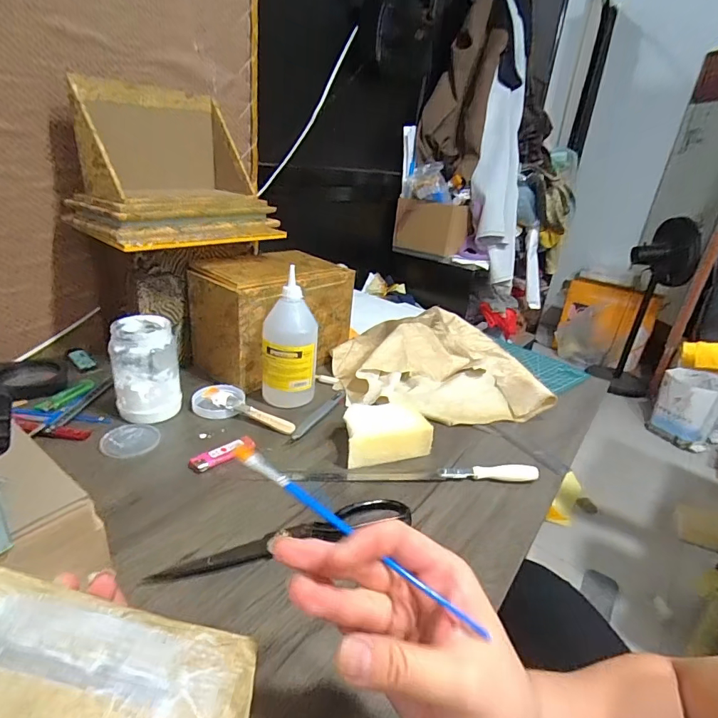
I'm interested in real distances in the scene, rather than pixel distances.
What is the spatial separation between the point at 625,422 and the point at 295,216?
183.7cm

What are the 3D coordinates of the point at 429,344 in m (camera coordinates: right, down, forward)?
(0.125, -0.026, 0.778)

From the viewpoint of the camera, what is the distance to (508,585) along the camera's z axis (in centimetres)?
39.9

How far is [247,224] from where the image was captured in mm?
685

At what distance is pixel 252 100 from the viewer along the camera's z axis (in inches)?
32.08

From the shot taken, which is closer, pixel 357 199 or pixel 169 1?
pixel 169 1

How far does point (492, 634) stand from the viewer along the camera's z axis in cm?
21.2

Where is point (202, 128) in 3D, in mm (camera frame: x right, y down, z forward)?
(-246, -363, 688)

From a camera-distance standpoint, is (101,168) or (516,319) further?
(516,319)

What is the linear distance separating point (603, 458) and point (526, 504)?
1.65m

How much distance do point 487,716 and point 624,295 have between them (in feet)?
8.99

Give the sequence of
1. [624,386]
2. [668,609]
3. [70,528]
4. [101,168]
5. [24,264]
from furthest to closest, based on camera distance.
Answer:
[624,386] → [668,609] → [24,264] → [101,168] → [70,528]

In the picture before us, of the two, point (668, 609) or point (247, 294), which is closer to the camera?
point (247, 294)

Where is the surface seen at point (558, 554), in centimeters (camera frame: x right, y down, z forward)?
(62.1, 61.0, 136.1)

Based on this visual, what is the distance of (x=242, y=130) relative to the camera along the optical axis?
0.83 meters

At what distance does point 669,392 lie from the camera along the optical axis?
74.20 inches

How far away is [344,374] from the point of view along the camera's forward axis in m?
0.74

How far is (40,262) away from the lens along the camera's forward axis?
643 millimetres

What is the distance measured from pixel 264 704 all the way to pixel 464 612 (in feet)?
0.58

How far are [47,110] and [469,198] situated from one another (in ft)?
3.61

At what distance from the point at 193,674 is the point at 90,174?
0.64 metres

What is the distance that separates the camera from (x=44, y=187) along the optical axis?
62.2 cm

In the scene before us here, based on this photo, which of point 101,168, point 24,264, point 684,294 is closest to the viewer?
point 101,168
